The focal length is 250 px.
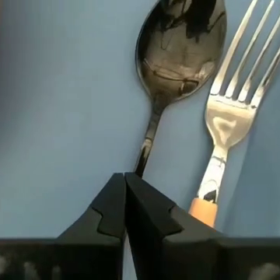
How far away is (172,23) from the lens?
120 millimetres

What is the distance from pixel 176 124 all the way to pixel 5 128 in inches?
3.34

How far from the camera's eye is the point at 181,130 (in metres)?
0.127

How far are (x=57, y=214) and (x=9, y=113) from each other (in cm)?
5.5

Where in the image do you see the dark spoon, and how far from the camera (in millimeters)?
(178, 47), 121 millimeters

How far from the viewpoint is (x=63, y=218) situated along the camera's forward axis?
11.6 cm

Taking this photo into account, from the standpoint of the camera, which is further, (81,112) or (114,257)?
(81,112)

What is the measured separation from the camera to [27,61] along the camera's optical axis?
0.122 meters

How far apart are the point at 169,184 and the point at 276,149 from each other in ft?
0.157

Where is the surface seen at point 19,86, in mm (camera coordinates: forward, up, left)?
(120, 27, 61)

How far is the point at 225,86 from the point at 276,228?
0.066 metres

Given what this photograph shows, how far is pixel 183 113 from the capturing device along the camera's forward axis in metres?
0.128

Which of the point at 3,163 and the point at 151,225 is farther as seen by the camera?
the point at 3,163

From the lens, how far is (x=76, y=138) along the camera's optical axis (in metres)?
0.121

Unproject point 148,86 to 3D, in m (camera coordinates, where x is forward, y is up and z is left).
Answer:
(0.119, 0.025, -0.003)

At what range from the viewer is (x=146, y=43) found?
0.119 meters

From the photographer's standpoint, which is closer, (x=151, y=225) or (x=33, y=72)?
(x=151, y=225)

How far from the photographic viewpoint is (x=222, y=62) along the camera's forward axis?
13.0 cm

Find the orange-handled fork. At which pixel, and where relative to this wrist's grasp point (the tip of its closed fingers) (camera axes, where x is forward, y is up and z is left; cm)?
(237, 101), offset (1.8, 3.7, -5.1)
